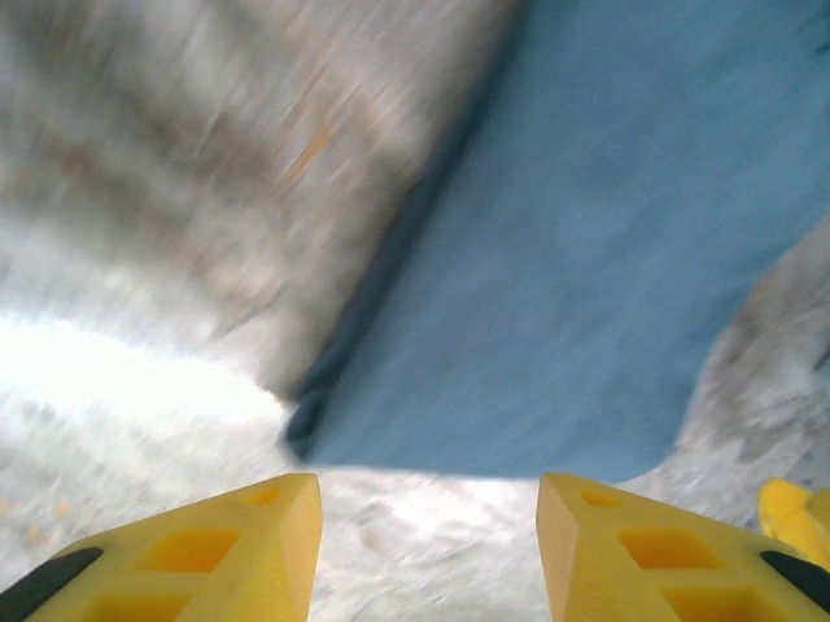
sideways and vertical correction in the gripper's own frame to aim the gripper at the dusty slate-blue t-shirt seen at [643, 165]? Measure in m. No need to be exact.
right: 0.07, up: 0.04

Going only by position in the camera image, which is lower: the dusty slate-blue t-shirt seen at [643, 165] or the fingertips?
the fingertips

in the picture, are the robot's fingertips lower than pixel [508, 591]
no

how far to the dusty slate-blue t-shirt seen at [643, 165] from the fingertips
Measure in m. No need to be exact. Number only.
0.14

